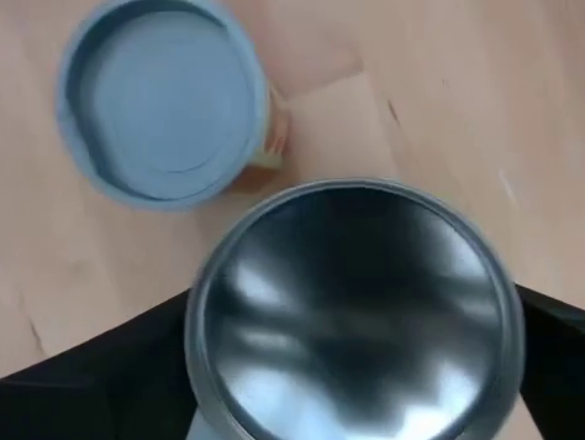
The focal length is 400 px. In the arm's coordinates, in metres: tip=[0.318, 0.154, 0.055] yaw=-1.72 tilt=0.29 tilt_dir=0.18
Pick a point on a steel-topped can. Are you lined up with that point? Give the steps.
Steel-topped can: at (356, 308)
Where the gripper would land: (361, 292)
Error right in the image ≈ -0.002 m
Error up in the image ≈ 0.004 m
Image right, in the arm's axes = (cos(yaw), sin(yaw)) = (cos(-1.72), sin(-1.72)) = (-0.149, -0.989)
Image up, in the arm's axes = (-sin(yaw), cos(yaw)) = (0.989, -0.149)
Move = error right · image right + error up · image up = -0.002 · (-0.149, -0.989) + 0.004 · (0.989, -0.149) = (0.004, 0.001) m
Goal = tip + move = (0.318, 0.154) + (0.004, 0.001) = (0.322, 0.155) m
Length of the move = √(0.004² + 0.001²) = 0.004 m
Lined up (within 0.02 m)? 0.004 < 0.02, so yes
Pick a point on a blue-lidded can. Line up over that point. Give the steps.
Blue-lidded can: at (164, 100)
Where the gripper would land: (361, 292)
Error right in the image ≈ -0.064 m
Error up in the image ≈ 0.057 m
Image right, in the arm's axes = (cos(yaw), sin(yaw)) = (cos(-1.72), sin(-1.72)) = (-0.149, -0.989)
Image up, in the arm's axes = (-sin(yaw), cos(yaw)) = (0.989, -0.149)
Move = error right · image right + error up · image up = -0.064 · (-0.149, -0.989) + 0.057 · (0.989, -0.149) = (0.066, 0.055) m
Goal = tip + move = (0.318, 0.154) + (0.066, 0.055) = (0.384, 0.209) m
Length of the move = √(0.066² + 0.055²) = 0.086 m
Lined up before the move (within 0.02 m)? 0.086 ≥ 0.02, so no
